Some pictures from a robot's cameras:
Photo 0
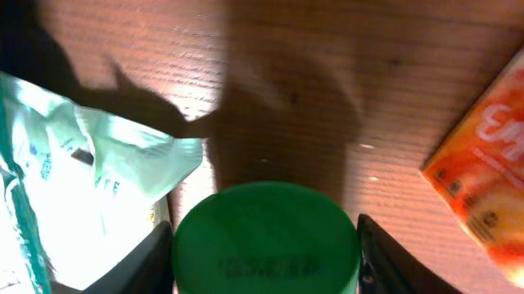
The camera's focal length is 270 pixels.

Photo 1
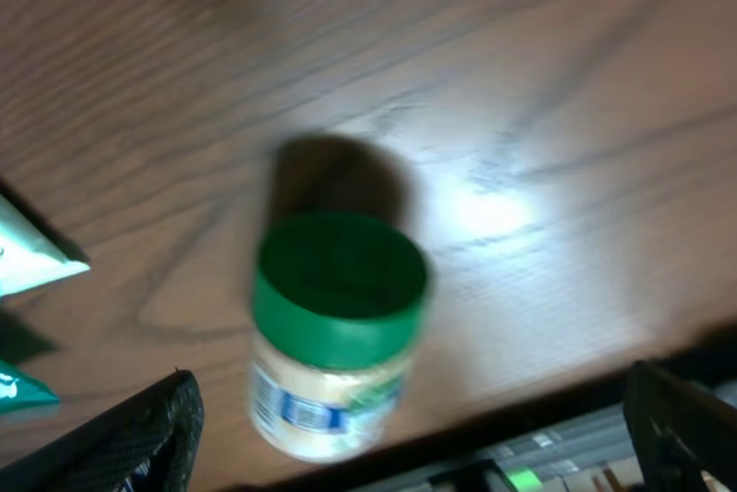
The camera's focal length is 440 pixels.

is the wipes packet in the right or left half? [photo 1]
left
